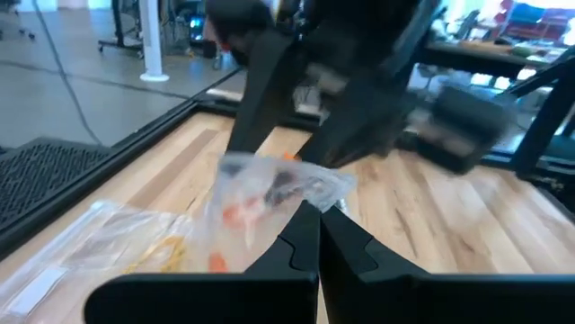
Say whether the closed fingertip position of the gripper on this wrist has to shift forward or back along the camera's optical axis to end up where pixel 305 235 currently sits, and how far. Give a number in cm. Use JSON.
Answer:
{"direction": "back", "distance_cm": 3.4}

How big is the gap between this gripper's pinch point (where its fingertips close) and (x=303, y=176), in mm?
38

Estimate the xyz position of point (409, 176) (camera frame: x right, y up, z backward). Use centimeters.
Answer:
(22.1, -2.2, -53.8)

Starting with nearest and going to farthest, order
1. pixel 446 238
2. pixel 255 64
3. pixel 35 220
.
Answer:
pixel 255 64 < pixel 35 220 < pixel 446 238

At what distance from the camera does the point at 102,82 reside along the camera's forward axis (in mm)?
2868

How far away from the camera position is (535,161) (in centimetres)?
59.7

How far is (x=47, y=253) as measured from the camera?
291 mm

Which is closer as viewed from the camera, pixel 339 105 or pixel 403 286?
pixel 403 286

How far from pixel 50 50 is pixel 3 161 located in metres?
3.942

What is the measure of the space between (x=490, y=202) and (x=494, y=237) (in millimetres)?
102

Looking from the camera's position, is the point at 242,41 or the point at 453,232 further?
the point at 453,232

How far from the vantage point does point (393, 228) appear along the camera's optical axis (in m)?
0.405

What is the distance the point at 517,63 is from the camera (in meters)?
0.817

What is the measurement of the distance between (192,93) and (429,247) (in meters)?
2.928

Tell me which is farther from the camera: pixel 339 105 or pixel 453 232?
pixel 453 232

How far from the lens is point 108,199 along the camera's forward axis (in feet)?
1.221

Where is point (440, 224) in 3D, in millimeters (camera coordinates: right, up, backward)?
(222, -88, -426)

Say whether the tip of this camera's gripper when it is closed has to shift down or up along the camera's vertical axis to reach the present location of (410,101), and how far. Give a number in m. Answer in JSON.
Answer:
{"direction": "up", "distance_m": 0.052}

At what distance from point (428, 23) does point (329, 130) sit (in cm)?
9.4

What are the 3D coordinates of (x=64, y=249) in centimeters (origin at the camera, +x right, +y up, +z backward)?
(-23.3, -8.7, -29.7)

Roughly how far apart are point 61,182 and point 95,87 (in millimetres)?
2612

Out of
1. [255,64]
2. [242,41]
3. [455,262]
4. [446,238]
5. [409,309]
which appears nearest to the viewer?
[409,309]

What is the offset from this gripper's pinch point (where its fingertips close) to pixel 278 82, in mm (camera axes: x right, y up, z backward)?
(-17, 66, -56)

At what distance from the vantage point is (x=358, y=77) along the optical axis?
161mm

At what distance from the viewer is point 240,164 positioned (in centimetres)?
15.4

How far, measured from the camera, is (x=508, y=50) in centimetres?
85.7

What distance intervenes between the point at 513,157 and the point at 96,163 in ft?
2.571
